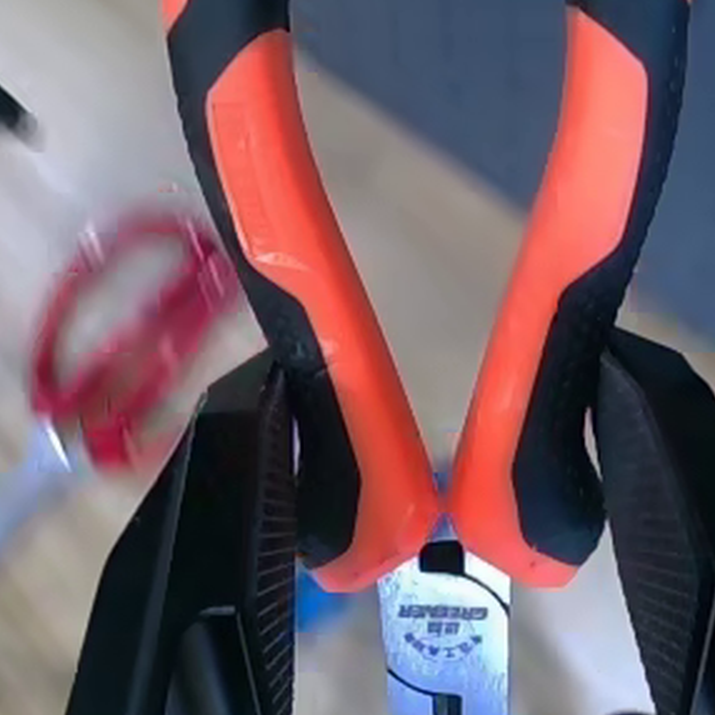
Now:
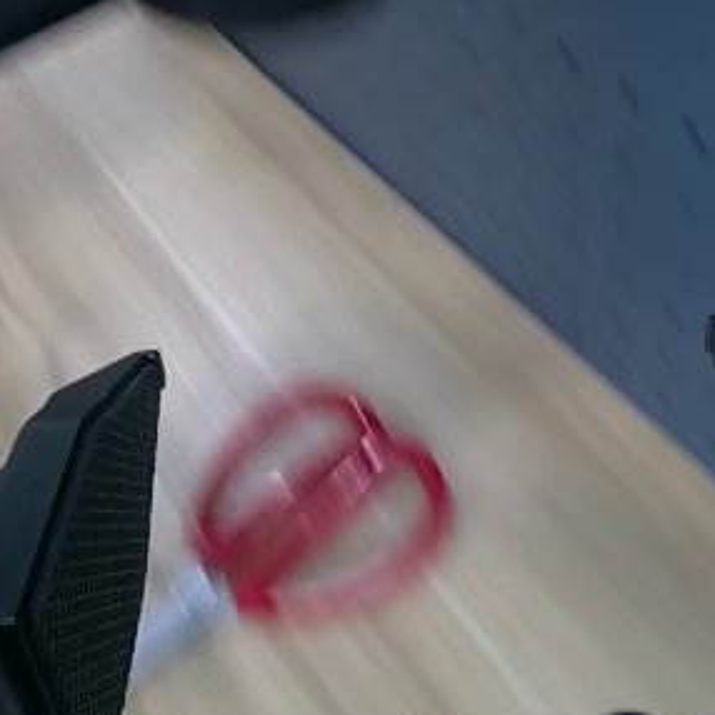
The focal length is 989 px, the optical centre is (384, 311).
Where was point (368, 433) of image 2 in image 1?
[210, 256]
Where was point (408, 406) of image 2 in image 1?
hidden
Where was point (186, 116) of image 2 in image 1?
out of view
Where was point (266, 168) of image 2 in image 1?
out of view
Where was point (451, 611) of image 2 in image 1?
hidden
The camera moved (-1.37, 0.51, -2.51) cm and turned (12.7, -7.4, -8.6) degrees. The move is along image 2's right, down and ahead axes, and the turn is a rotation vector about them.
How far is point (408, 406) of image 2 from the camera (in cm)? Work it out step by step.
Same point in image 1: hidden, so can't triangulate
Depth by eye ≈ 37.6 cm
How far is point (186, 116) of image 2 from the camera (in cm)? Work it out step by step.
Same point in image 1: out of view, so can't triangulate
Depth by eye ≈ 49.5 cm
